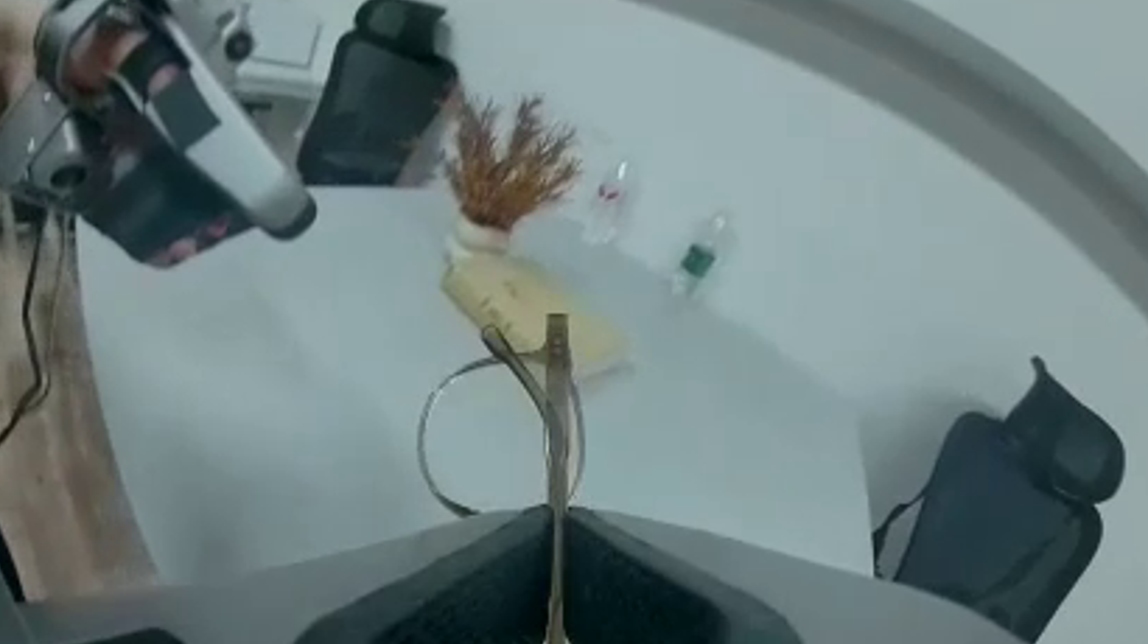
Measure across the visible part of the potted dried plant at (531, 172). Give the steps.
True size ≈ 18.8 cm
Edge pixels: (447, 178), (581, 169)
Size in pixels = √((581 - 447)² + (178 - 169)²) = 134 px
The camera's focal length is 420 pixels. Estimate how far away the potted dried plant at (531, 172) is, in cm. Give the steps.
Distance = focal length × true size / size in pixels = 420 × 18.8 / 134 = 58.9 cm
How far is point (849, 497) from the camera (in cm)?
52.6
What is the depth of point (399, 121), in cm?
124.9
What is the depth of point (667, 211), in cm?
98.8
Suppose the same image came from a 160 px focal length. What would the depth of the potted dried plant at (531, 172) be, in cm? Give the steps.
Distance = focal length × true size / size in pixels = 160 × 18.8 / 134 = 22.4 cm
